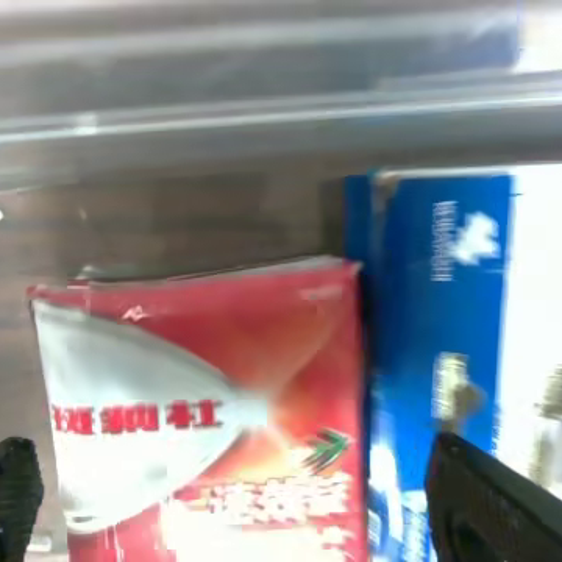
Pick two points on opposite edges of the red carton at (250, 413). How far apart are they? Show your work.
True span ≈ 6.3 cm
Opposite edges: (52, 423), (359, 408)
Span in the image = sqrt((359 - 52)^2 + (423 - 408)^2) = 307 px
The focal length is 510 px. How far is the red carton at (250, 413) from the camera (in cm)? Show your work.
Depth = focal length * true span / span in the image = 510 * 6.3 / 307 = 10.5 cm
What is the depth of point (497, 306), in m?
0.11
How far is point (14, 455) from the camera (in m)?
0.09
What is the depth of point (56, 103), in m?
0.13
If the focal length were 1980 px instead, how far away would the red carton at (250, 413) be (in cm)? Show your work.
Depth = focal length * true span / span in the image = 1980 * 6.3 / 307 = 40.6 cm
